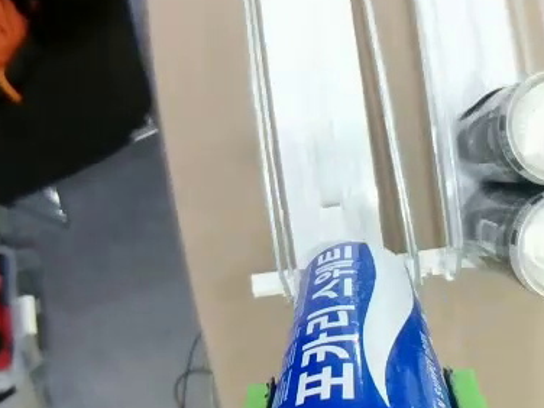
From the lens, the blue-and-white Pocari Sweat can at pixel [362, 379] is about 10.9 cm away.
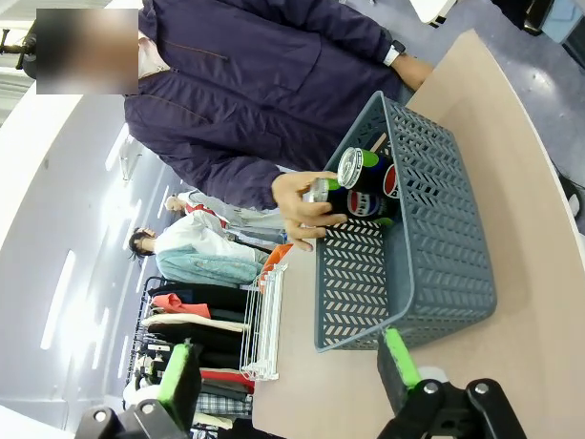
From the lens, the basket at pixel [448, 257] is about 32.1 cm away.
